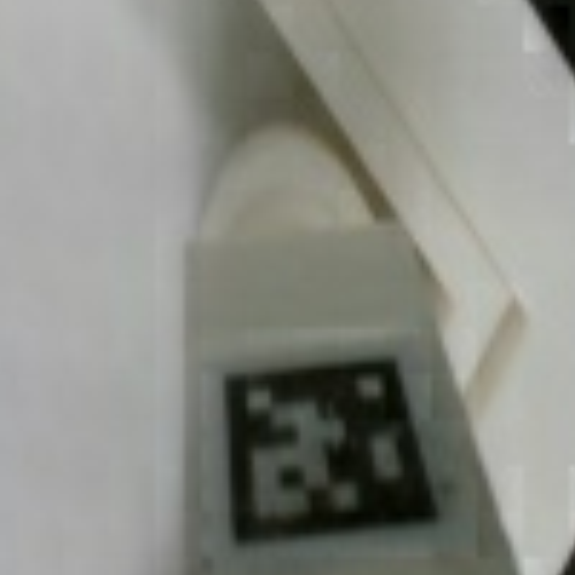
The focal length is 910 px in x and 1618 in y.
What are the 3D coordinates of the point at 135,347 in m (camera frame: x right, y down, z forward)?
(-0.028, 0.006, 0.168)

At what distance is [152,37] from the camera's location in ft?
0.54

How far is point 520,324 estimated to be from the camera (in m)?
0.14

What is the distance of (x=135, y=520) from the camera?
170 millimetres

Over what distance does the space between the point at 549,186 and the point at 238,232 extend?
4.9cm

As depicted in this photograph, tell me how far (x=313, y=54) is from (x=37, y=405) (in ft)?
0.22

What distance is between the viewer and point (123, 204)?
166mm

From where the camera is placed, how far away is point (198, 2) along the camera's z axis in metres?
0.16

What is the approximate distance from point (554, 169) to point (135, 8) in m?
0.07

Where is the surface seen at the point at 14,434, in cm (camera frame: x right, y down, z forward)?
(-5.0, 1.5, 16.9)

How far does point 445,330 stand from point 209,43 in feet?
0.17

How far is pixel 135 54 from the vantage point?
0.16 metres

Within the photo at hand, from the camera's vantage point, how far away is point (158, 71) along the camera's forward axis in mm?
164

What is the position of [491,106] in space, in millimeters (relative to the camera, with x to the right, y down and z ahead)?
(32, -16, 140)

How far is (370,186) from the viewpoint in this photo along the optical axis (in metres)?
0.15

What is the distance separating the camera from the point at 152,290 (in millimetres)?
167
